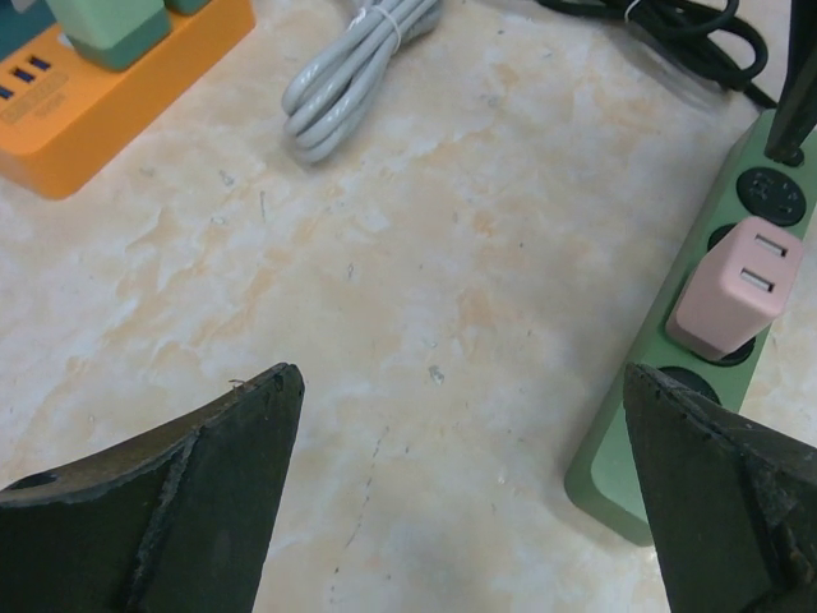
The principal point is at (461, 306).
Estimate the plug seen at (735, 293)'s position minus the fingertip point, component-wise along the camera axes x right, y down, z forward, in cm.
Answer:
(9.6, -2.4, 4.3)
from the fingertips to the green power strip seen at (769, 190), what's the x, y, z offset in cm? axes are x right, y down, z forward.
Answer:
(15.7, -7.8, 13.0)
